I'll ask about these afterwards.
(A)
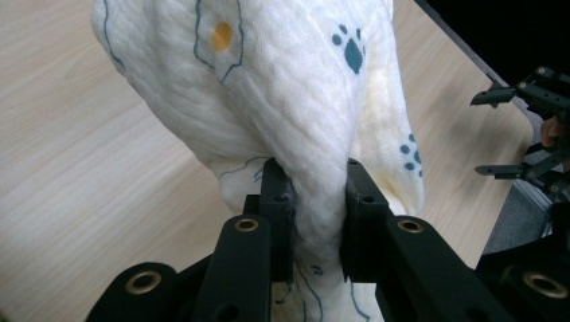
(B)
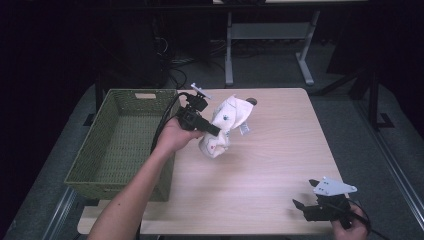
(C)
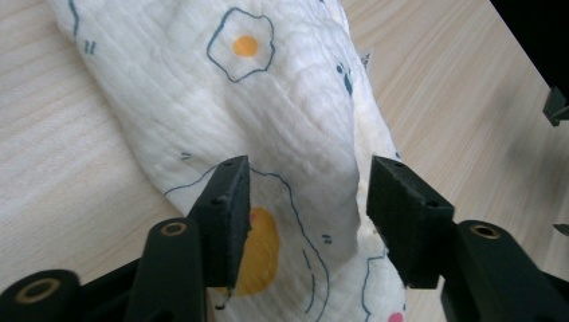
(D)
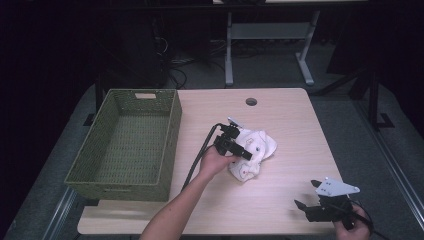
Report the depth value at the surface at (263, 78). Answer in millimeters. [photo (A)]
79

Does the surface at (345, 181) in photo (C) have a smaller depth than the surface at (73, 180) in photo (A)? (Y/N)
Y.

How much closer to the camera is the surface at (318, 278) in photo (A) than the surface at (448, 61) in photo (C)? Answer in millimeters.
148

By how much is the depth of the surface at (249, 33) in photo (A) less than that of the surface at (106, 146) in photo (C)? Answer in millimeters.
40

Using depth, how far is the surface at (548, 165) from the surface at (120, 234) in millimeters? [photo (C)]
345

